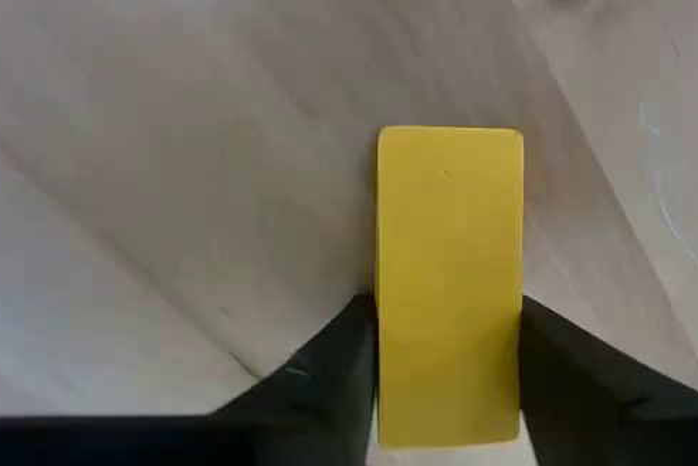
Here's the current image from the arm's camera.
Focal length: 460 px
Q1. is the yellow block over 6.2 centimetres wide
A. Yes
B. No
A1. B

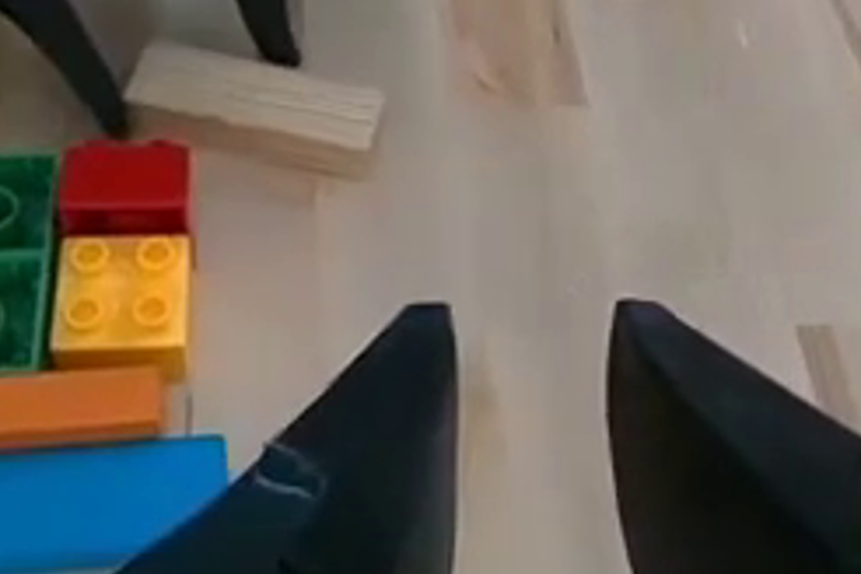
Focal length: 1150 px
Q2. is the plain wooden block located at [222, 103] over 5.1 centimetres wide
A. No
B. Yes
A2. A

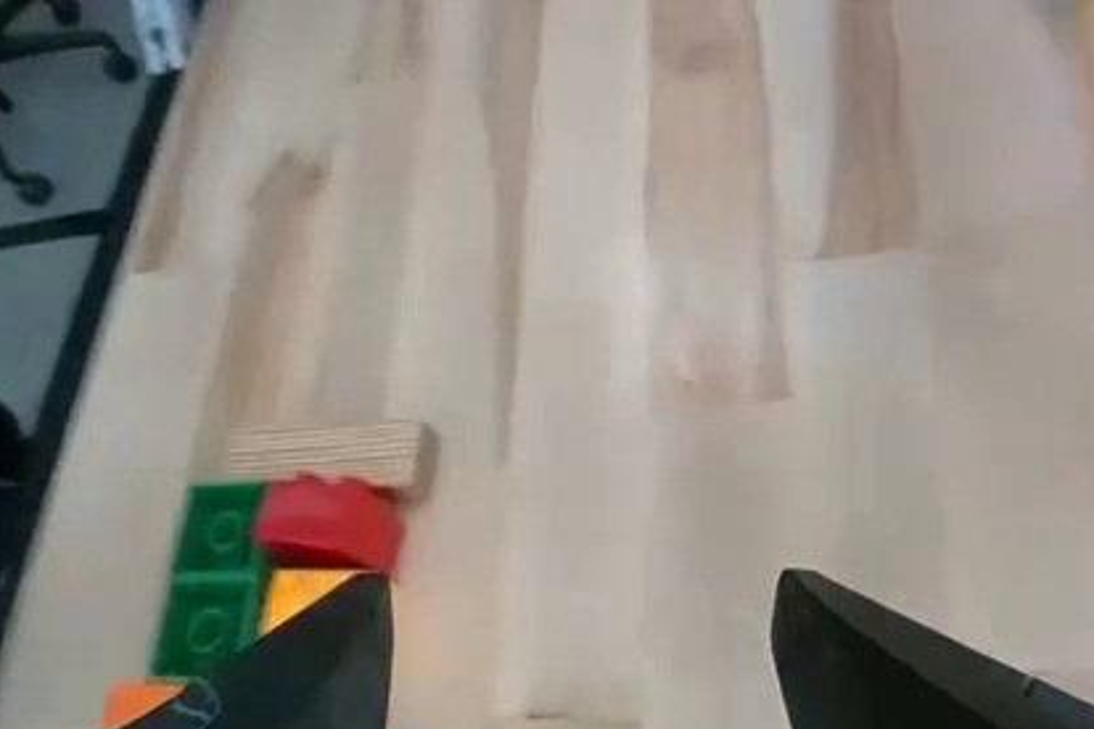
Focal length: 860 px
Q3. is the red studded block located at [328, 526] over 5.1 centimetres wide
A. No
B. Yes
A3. A

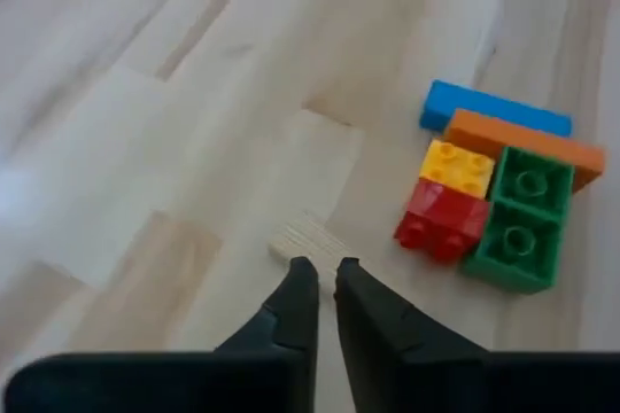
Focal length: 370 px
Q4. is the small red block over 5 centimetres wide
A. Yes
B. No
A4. B

